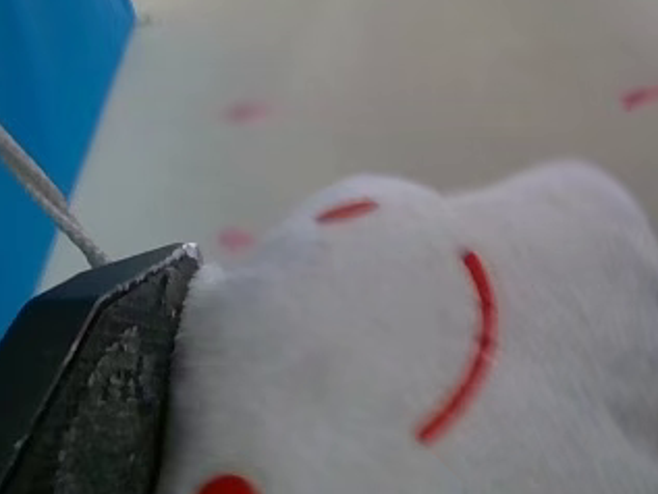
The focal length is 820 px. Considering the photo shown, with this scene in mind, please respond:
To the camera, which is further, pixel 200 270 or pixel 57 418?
pixel 200 270

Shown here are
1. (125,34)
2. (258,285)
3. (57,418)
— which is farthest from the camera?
(125,34)

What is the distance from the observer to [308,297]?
84 mm

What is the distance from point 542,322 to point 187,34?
141mm

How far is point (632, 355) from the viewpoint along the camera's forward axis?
77mm

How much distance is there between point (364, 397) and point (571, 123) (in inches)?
4.00

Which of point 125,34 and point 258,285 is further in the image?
point 125,34

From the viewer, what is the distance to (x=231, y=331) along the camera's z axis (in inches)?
3.41

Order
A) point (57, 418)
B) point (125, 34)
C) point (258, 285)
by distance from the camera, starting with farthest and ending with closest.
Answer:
point (125, 34) → point (258, 285) → point (57, 418)

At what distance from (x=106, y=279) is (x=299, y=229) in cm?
2.1

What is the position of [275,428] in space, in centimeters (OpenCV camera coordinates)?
(-0.5, 1.6, 7.5)

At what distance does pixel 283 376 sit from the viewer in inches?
3.10

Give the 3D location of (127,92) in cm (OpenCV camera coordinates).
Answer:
(-4.4, -3.4, 18.2)

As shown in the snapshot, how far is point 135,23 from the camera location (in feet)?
0.659

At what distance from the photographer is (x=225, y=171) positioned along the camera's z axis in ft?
0.526

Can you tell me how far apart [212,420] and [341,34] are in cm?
12.8

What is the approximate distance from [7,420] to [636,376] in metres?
0.054

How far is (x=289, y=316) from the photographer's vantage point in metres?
0.084

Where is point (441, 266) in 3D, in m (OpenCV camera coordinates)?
(0.012, 0.002, 0.085)

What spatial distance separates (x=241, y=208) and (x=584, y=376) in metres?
0.089

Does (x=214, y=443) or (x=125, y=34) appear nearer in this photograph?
(x=214, y=443)

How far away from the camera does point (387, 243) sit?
0.087 m

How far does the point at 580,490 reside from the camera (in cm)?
6.8
